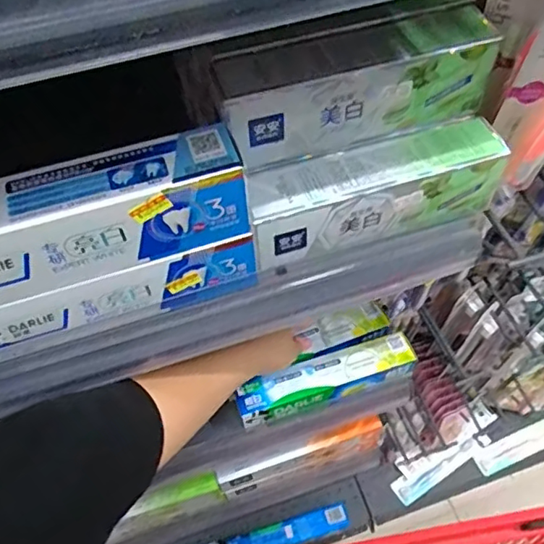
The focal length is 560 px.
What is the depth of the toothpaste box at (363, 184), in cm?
38.4
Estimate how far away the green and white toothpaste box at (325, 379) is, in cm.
61.2
